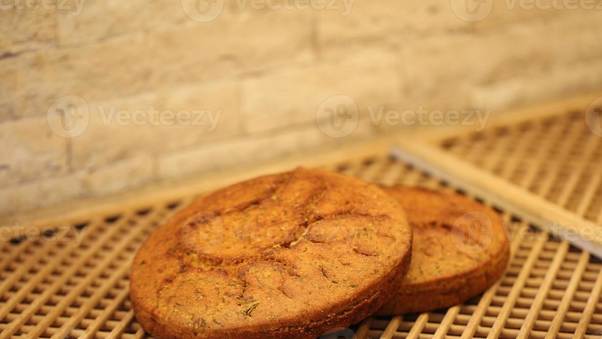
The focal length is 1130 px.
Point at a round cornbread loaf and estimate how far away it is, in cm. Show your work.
Pixel: (271, 262)
Opposite edges: (132, 296), (409, 228)
Size in the image = sqrt((409 - 132)**2 + (296 - 228)**2) = 285 px
Real size ~ 17.5 cm
Distance = focal length * real size / size in the image = 1130 * 17.5 / 285 = 69.4 cm
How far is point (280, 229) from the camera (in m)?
0.709
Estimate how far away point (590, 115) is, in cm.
96.5
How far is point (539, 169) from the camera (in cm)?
87.8
